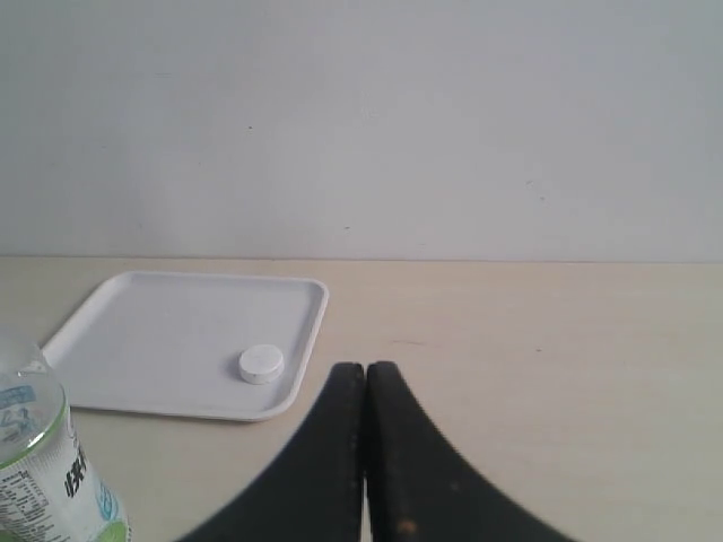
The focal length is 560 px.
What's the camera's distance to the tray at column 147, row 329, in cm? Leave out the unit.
57.3

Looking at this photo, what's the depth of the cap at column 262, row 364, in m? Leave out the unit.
0.503

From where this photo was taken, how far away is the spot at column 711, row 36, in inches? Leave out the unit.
19.1

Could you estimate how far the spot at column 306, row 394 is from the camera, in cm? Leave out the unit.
48.5

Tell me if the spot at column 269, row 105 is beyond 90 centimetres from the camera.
Nope

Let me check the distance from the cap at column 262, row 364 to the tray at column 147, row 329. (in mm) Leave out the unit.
149

